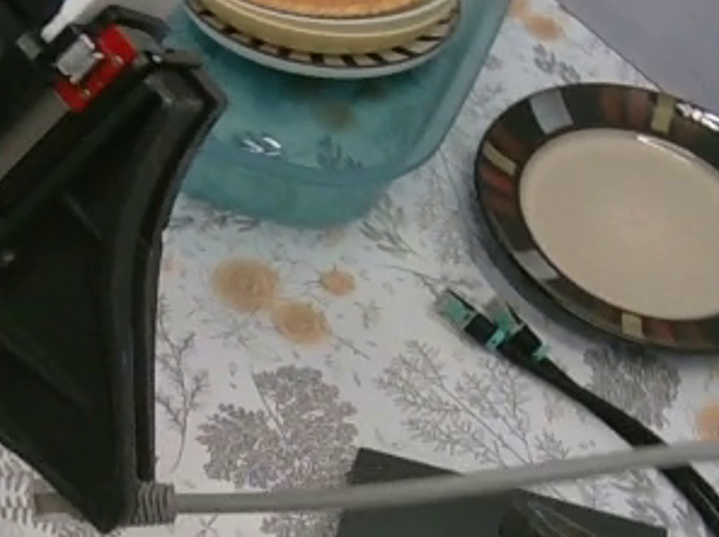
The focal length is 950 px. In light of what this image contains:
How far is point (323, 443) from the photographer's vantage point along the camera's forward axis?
50.2cm

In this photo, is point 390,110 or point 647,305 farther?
point 390,110

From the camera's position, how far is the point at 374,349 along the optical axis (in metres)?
0.55

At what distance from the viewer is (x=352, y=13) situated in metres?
0.64

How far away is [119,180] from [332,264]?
36.5 centimetres

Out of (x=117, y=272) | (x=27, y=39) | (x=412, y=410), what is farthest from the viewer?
(x=412, y=410)

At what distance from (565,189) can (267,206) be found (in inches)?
7.96

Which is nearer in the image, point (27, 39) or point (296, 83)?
point (27, 39)

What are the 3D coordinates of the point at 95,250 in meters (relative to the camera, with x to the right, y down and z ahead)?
(-0.063, -0.005, 0.226)

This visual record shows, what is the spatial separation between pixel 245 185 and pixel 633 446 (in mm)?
260

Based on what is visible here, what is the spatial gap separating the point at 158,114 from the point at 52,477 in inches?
4.05

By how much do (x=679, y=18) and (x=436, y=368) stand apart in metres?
0.35

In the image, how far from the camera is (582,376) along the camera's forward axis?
0.56 m

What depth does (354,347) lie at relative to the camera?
0.55m

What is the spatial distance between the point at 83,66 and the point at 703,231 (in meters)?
0.52

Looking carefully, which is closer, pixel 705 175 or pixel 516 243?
pixel 516 243

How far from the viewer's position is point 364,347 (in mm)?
547

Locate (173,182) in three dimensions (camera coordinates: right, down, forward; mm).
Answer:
(-47, -22, 242)

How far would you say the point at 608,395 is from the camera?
0.56 meters

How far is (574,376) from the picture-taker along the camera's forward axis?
56.3 centimetres

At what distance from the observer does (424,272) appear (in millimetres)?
592

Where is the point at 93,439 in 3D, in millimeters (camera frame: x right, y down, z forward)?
(-70, 44, 242)

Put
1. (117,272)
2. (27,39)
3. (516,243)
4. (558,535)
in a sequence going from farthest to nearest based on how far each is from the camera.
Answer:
(516,243), (117,272), (27,39), (558,535)
